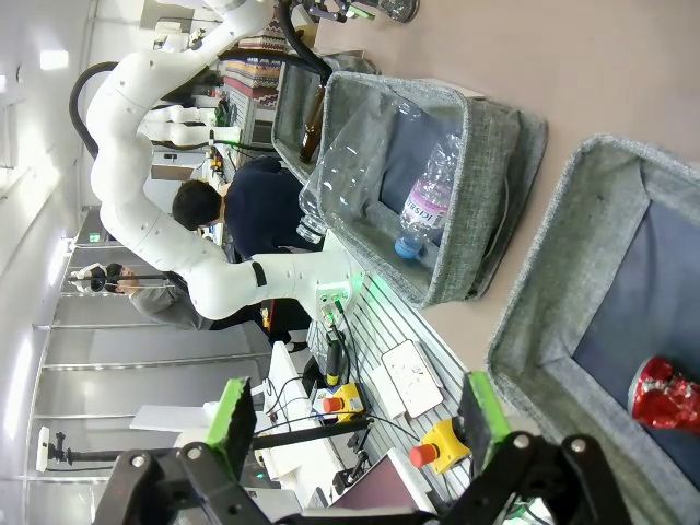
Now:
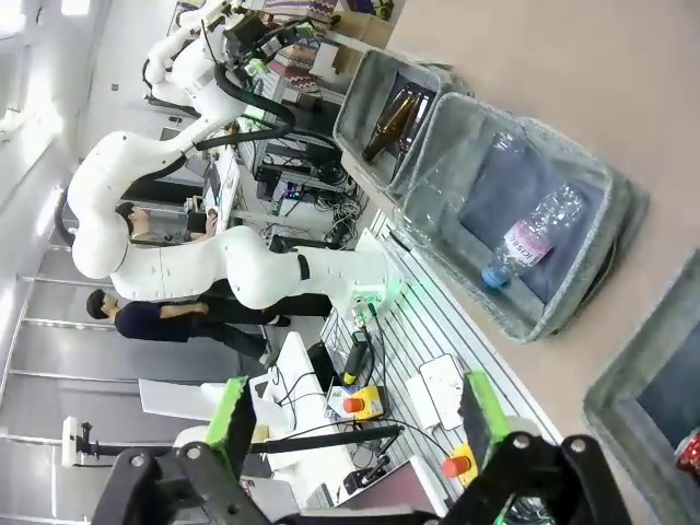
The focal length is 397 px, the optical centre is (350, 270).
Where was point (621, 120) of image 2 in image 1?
[507, 54]
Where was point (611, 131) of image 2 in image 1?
[499, 68]
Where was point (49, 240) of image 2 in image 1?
[61, 288]
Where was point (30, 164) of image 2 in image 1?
[30, 220]
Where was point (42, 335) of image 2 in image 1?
[64, 379]
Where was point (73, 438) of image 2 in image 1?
[46, 445]
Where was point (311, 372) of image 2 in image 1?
[295, 377]
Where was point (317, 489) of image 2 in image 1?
[313, 493]
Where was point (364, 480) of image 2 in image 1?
[350, 479]
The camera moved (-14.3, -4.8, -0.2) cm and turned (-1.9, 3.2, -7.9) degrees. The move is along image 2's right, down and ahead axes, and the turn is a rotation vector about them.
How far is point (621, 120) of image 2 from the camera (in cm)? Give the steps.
Match in image 1: (507, 54)
Lens distortion: too large to triangulate
Depth by eye ≈ 38.0 cm
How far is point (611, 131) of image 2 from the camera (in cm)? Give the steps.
Match in image 1: (499, 68)
Lens distortion: too large to triangulate
Depth by eye ≈ 39.3 cm
